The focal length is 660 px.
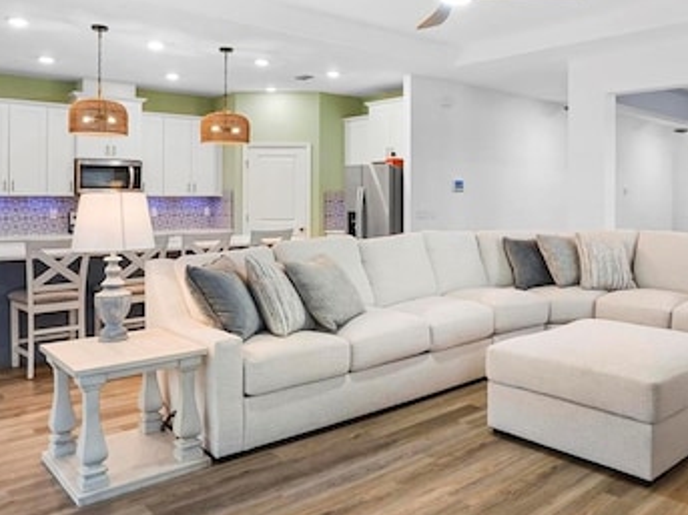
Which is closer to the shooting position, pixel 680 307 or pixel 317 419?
pixel 317 419

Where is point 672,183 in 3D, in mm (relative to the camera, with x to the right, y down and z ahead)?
(4668, -1048, 8669)

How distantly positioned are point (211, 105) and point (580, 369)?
7259 mm

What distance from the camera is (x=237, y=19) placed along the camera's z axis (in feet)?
16.7

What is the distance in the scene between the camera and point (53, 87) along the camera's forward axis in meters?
8.10

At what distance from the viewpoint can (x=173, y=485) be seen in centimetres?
307

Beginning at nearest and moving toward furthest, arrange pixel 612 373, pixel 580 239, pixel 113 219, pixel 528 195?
1. pixel 612 373
2. pixel 113 219
3. pixel 580 239
4. pixel 528 195

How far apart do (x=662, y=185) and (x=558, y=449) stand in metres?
6.61

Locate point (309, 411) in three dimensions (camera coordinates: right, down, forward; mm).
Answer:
(-156, 792, 3495)

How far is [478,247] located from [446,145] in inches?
84.4

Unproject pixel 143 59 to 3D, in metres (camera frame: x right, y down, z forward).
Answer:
(-1.93, -1.97, 6.76)

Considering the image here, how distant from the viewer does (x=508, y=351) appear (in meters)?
3.33

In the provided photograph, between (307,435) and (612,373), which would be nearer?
(612,373)

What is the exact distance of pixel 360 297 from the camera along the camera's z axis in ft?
13.5

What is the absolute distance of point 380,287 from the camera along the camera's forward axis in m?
4.55

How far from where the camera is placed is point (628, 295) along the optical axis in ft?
15.3

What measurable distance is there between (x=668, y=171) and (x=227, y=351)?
754 centimetres

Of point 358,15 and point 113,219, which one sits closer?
point 113,219

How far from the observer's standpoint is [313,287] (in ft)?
12.4

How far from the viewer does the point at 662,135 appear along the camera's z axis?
27.5 ft

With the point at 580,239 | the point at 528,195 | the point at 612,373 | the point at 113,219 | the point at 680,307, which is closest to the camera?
the point at 612,373

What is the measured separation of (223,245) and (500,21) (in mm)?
3098

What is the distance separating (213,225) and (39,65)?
112 inches
